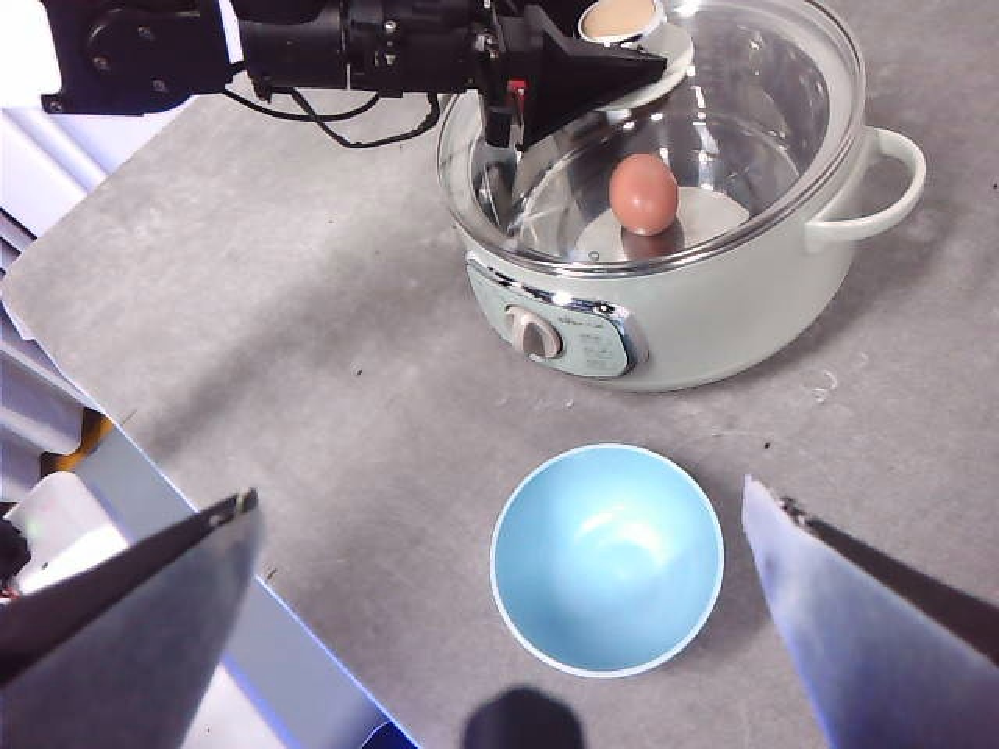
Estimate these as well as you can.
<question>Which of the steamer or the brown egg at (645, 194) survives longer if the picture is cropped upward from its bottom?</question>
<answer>the brown egg</answer>
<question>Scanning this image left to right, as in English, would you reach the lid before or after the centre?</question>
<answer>after</answer>
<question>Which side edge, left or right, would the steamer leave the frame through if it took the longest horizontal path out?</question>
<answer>left</answer>
